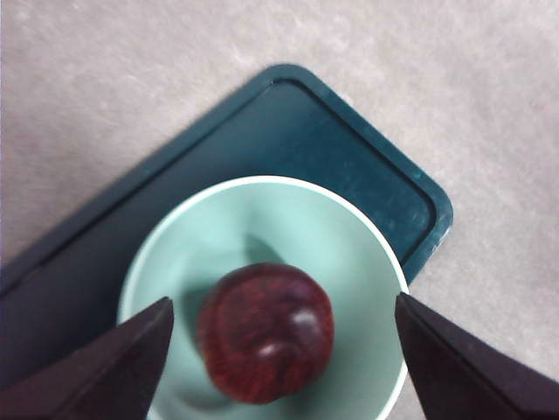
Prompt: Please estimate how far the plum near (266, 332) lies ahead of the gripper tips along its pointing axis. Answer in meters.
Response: 0.028m

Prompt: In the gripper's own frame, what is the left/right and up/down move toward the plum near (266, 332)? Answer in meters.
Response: left: 0.009m; down: 0.032m

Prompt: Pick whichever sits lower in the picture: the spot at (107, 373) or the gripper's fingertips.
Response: the spot at (107, 373)

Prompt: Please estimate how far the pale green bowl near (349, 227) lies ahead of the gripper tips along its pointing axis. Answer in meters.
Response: 0.075m

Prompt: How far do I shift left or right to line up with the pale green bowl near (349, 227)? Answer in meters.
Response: right: 0.030m

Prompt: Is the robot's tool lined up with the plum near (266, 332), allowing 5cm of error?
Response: yep

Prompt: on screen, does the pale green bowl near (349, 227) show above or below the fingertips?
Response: above

